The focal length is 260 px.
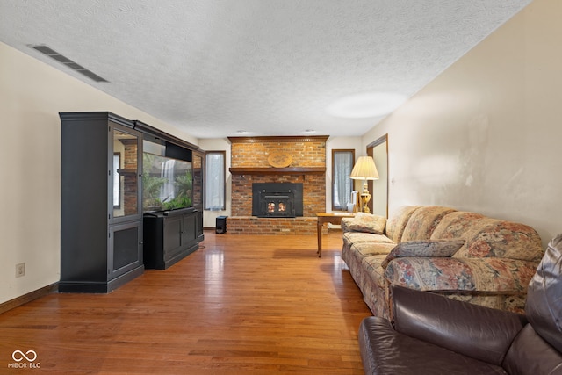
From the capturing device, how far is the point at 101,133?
2805 millimetres

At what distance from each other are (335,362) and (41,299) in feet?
9.49

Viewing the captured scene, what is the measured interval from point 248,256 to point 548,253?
3679 mm

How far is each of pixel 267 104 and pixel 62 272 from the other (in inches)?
131

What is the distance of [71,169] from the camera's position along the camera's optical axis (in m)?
2.83

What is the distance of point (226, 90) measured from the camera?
3.44 meters

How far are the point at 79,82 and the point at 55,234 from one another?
182cm

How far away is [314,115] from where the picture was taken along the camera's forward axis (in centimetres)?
464

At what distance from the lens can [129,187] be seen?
10.5ft

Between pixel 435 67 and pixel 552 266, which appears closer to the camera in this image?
pixel 552 266

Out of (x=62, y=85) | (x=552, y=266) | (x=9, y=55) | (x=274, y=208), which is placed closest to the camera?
(x=552, y=266)

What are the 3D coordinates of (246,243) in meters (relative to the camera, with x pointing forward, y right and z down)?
(5.20, -0.70, 1.13)

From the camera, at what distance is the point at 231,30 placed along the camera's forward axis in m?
2.13

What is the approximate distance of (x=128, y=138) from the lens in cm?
316

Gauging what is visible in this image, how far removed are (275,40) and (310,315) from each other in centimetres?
244

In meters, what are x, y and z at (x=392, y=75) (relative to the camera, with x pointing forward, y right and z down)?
(2.96, 1.28, -1.28)

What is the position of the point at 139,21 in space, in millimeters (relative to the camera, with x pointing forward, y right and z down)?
(2020, -1104, -1292)

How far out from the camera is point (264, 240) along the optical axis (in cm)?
556

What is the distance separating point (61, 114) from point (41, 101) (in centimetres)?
19

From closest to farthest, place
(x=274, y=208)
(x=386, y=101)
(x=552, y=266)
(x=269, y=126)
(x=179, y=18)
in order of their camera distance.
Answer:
(x=552, y=266) < (x=179, y=18) < (x=386, y=101) < (x=269, y=126) < (x=274, y=208)

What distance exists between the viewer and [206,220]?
6820 mm

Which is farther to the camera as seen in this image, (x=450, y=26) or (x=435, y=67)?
(x=435, y=67)

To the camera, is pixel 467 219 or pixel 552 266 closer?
pixel 552 266
